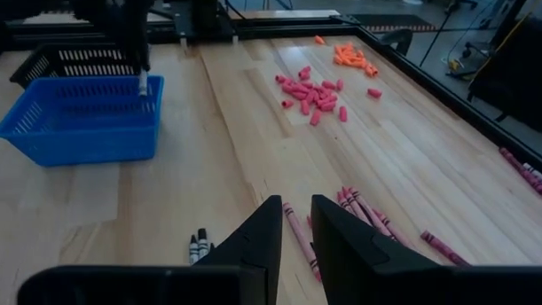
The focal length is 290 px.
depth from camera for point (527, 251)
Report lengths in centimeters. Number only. 30.1
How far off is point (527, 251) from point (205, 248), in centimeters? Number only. 33.3
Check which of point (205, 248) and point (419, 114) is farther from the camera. point (419, 114)
